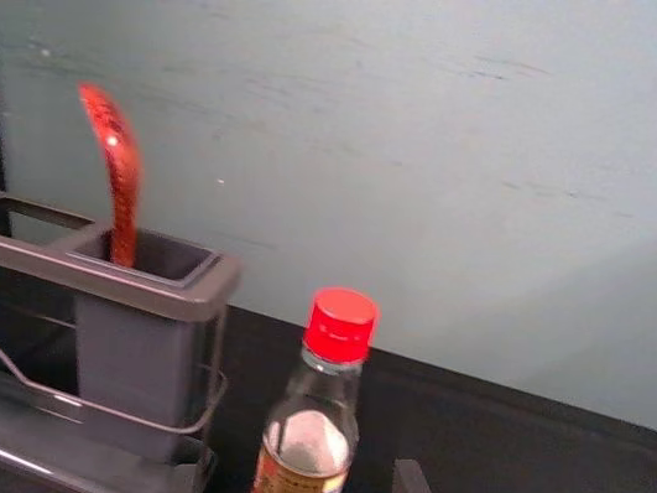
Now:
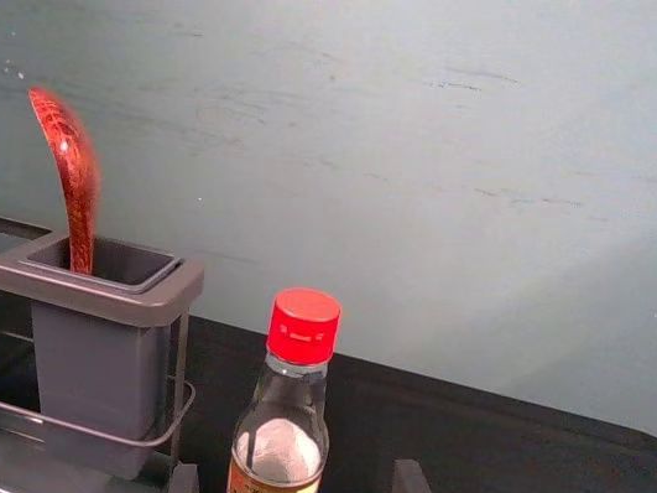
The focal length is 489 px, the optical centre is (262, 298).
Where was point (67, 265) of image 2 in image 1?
[108, 257]
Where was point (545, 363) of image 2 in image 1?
[558, 357]
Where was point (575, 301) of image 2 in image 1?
[594, 297]
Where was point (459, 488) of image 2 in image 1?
[474, 480]
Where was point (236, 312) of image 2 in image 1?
[253, 296]
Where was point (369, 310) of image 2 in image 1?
[385, 298]
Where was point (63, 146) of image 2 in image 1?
[111, 142]
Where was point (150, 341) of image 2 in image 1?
[188, 333]
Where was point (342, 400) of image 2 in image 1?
[360, 390]
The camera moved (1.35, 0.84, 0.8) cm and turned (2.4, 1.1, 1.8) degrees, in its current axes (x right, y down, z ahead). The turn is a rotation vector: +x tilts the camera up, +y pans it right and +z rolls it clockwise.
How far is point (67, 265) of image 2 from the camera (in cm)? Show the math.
In image 1: (108, 257)
Lens distortion: small
Corrected for the turn = (108, 257) rotated by (-2.4, -1.1, -1.8) degrees = (97, 282)
Parallax in x = 97 - 67 = 30 px
Pixels from centre = 97 - 262 = -165 px
Depth = (focal length * move right - pixels from centre * move ahead) / parallax = (489 * 1.35 - (-165) * 0.8) / 30 = (660.15 - (-132)) / 30 = 792.15 / 30 = 26.4 cm
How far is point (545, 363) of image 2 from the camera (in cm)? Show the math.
In image 1: (558, 357)
Lens distortion: small
Corrected for the turn = (558, 357) rotated by (-2.4, -1.1, -1.8) degrees = (549, 368)
Parallax in y = 368 - 363 = 5 px, too small to triangulate
Depth by eye: about 76.2 cm
